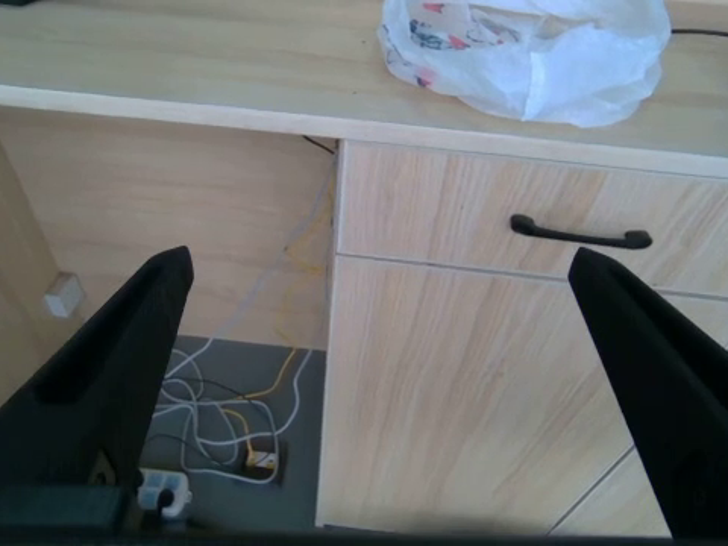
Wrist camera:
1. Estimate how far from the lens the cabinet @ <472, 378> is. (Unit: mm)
Roughly 609 millimeters from the viewpoint.
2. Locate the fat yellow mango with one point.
I can't see the fat yellow mango here.
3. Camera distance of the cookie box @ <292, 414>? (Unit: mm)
This image doesn't seem to have a cookie box in it.
